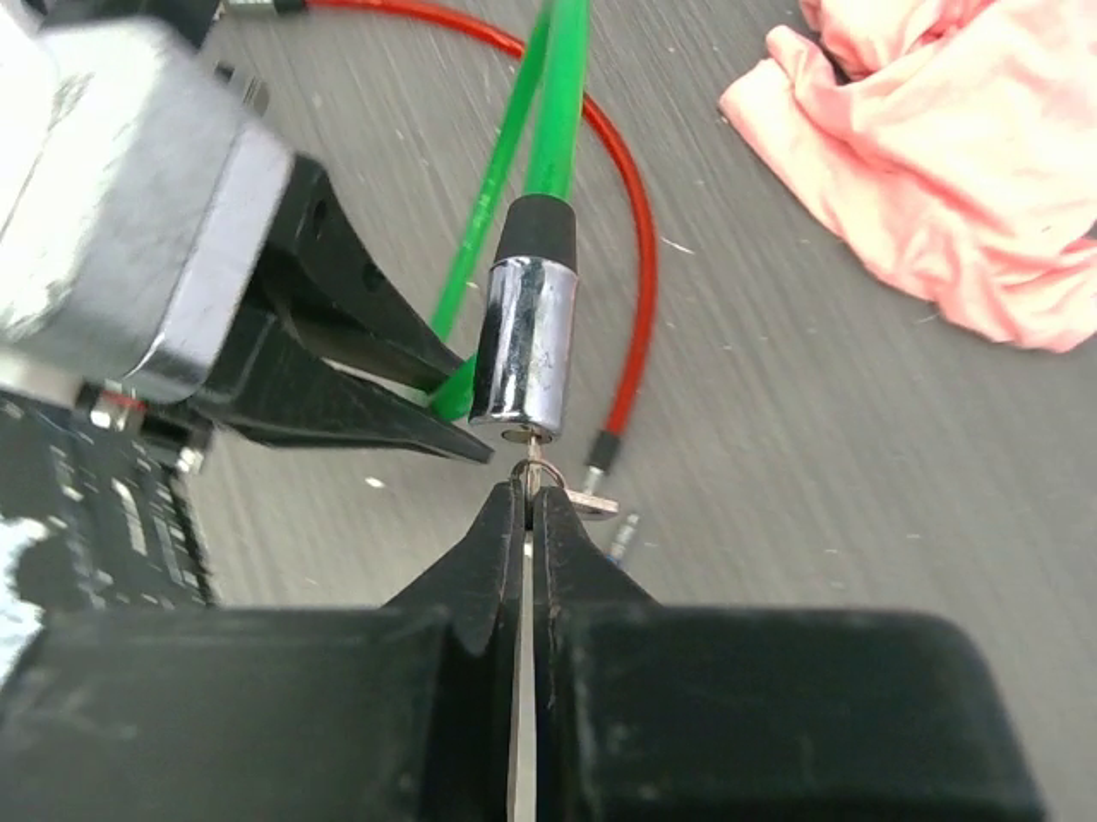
Would the cylinder near <520, 389> go between two walls 0.033 metres apart?
(A) Yes
(B) No
Answer: A
I need the length of the cylinder near <520, 389>.
(A) 0.071 metres
(B) 0.042 metres
(C) 0.024 metres
Answer: B
Where along the depth axis is the cylinder near <520, 389>, counting from the camera?
(A) 0.144 metres
(B) 0.073 metres
Answer: A
